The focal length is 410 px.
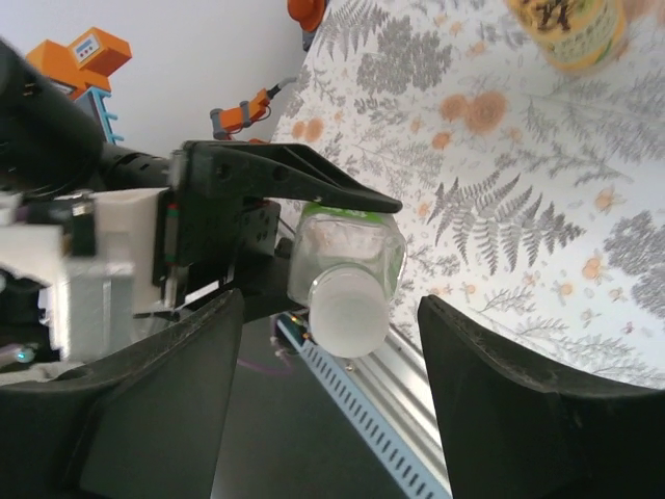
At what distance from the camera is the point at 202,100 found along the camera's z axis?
0.686 metres

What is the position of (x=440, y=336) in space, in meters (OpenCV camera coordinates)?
(0.031, 0.026, 0.118)

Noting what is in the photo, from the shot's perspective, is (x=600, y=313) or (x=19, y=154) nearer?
(x=19, y=154)

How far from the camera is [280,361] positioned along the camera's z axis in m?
0.620

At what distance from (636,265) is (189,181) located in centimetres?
33.7

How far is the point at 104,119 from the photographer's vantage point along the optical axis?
0.613 metres

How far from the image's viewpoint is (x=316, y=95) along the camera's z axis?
64.8 cm

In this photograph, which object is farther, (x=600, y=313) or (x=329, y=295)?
(x=600, y=313)

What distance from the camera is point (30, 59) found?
533 millimetres

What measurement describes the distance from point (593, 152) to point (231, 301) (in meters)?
0.356

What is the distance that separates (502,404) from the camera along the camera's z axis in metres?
0.075

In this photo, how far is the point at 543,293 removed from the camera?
1.204 ft

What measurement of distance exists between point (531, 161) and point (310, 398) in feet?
1.326

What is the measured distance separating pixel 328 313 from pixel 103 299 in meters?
0.082

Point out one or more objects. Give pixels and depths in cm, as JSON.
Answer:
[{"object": "whitish cap", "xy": [348, 312], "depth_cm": 15.9}]

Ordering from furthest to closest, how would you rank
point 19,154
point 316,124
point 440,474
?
1. point 316,124
2. point 440,474
3. point 19,154

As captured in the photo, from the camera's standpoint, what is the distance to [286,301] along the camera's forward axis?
0.239 m

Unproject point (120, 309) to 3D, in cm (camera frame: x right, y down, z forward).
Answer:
(-7.9, 2.3, 15.0)
